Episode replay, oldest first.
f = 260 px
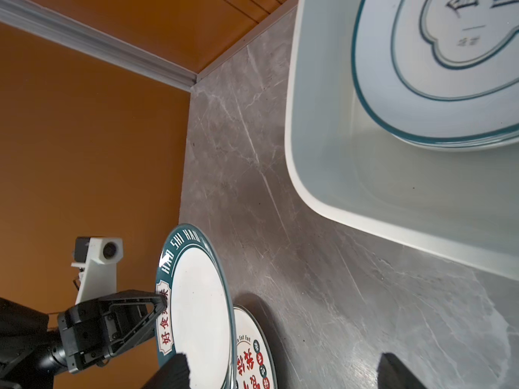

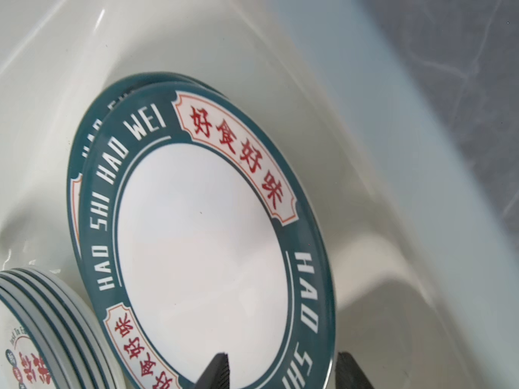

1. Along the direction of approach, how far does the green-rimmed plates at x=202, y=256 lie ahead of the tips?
0.062 meters
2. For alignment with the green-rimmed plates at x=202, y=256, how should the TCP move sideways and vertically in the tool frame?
Left by 0.044 meters, up by 0.003 meters
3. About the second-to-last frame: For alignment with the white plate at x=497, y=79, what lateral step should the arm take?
Right by 0.143 meters
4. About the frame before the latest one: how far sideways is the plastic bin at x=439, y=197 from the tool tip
Right by 0.132 meters
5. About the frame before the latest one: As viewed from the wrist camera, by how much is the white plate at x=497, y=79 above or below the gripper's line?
Up by 0.090 meters
